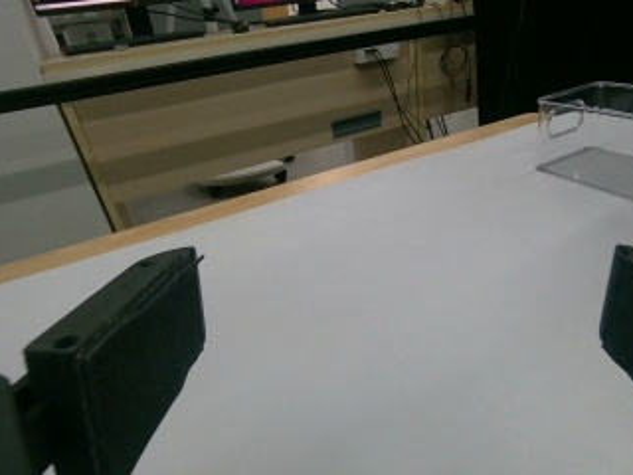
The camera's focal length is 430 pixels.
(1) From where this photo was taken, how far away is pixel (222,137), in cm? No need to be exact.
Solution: 146 cm
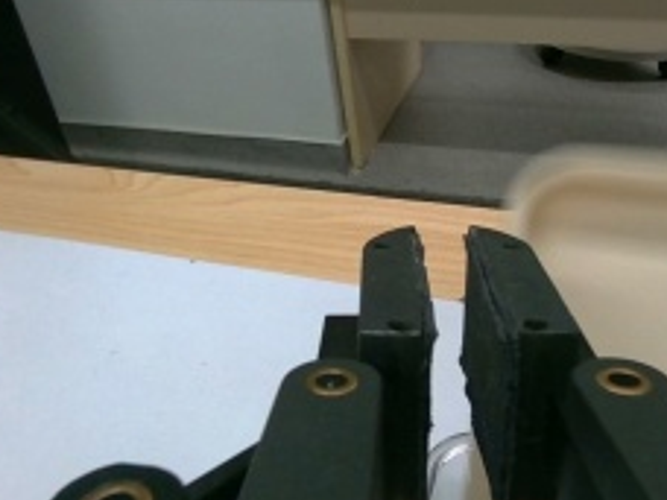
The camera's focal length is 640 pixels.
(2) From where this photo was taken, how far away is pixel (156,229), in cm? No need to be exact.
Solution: 37 cm
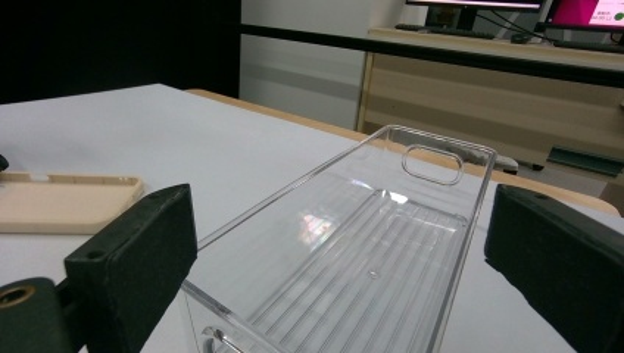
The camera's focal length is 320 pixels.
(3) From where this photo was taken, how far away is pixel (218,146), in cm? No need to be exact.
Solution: 42 cm
